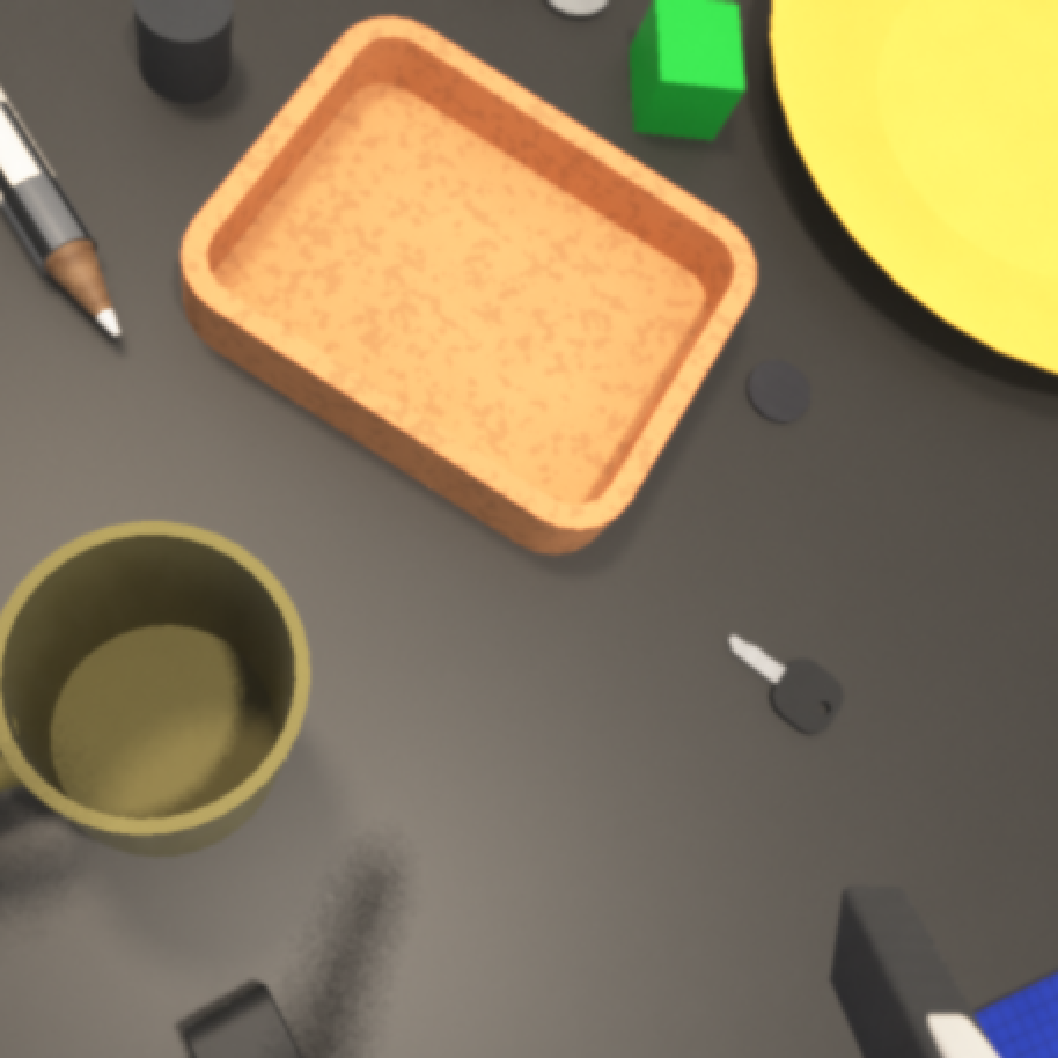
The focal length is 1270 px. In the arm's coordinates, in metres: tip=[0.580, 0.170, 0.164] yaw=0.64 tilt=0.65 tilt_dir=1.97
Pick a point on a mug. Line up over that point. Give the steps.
Mug: at (123, 695)
Spot straight below the gripper: (260, 923)
Offset right in the image: about -0.040 m
Offset up in the image: about 0.058 m
Image right, in the arm's axes = (cos(yaw), sin(yaw)) = (cos(0.64), sin(0.64)) = (0.802, 0.597)
Image up, in the arm's axes = (-sin(yaw), cos(yaw)) = (-0.597, 0.802)
Move = offset right * image right + offset up * image up = -0.040 * (0.802, 0.597) + 0.058 * (-0.597, 0.802) = (-0.067, 0.023) m
Goal = tip + move = (0.580, 0.170) + (-0.067, 0.023) = (0.513, 0.193) m
Distance to move = sqrt((-0.067)^2 + 0.023^2) = 0.071 m
Lined up before moving (within 0.02 m)? 0.071 >= 0.02, so no
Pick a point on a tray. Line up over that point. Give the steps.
Tray: at (466, 283)
Spot straight below the gripper: (260, 923)
Offset right in the image: about 0.053 m
Offset up in the image: about 0.194 m
Image right, in the arm's axes = (cos(yaw), sin(yaw)) = (cos(0.64), sin(0.64)) = (0.802, 0.597)
Image up, in the arm's axes = (-sin(yaw), cos(yaw)) = (-0.597, 0.802)
Move = offset right * image right + offset up * image up = 0.053 * (0.802, 0.597) + 0.194 * (-0.597, 0.802) = (-0.073, 0.187) m
Goal = tip + move = (0.580, 0.170) + (-0.073, 0.187) = (0.507, 0.357) m
Distance to move = sqrt((-0.073)^2 + 0.187^2) = 0.201 m
Lined up before moving (within 0.02 m)? 0.201 >= 0.02, so no
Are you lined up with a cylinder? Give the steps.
Cylinder: at (184, 47)
Spot straight below the gripper: (260, 923)
Offset right in the image: about -0.037 m
Offset up in the image: about 0.248 m
Image right, in the arm's axes = (cos(yaw), sin(yaw)) = (cos(0.64), sin(0.64)) = (0.802, 0.597)
Image up, in the arm's axes = (-sin(yaw), cos(yaw)) = (-0.597, 0.802)
Move = offset right * image right + offset up * image up = -0.037 * (0.802, 0.597) + 0.248 * (-0.597, 0.802) = (-0.178, 0.177) m
Goal = tip + move = (0.580, 0.170) + (-0.178, 0.177) = (0.402, 0.347) m
Distance to move = sqrt((-0.178)^2 + 0.177^2) = 0.251 m
Lined up (within 0.02 m)? 0.251 >= 0.02, so no
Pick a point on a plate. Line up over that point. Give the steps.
Plate: at (1005, 165)
Spot straight below the gripper: (260, 923)
Offset right in the image: about 0.246 m
Offset up in the image: about 0.260 m
Image right, in the arm's axes = (cos(yaw), sin(yaw)) = (cos(0.64), sin(0.64)) = (0.802, 0.597)
Image up, in the arm's axes = (-sin(yaw), cos(yaw)) = (-0.597, 0.802)
Move = offset right * image right + offset up * image up = 0.246 * (0.802, 0.597) + 0.260 * (-0.597, 0.802) = (0.042, 0.355) m
Goal = tip + move = (0.580, 0.170) + (0.042, 0.355) = (0.622, 0.525) m
Distance to move = sqrt(0.042^2 + 0.355^2) = 0.357 m
Lined up before moving (within 0.02 m)? 0.357 >= 0.02, so no
